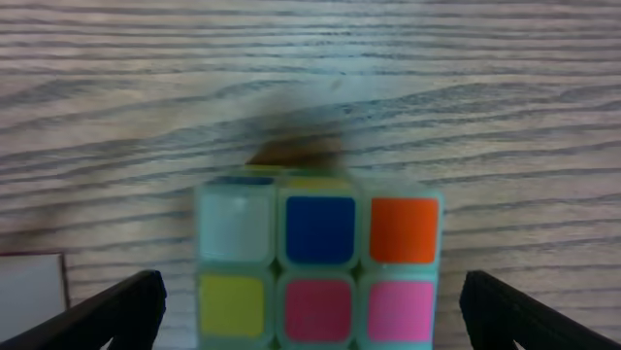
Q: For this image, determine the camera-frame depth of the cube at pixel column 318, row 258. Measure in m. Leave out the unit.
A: 0.069
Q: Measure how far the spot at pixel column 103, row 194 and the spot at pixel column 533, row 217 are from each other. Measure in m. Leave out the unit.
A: 0.174
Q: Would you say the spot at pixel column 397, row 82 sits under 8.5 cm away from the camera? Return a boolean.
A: false
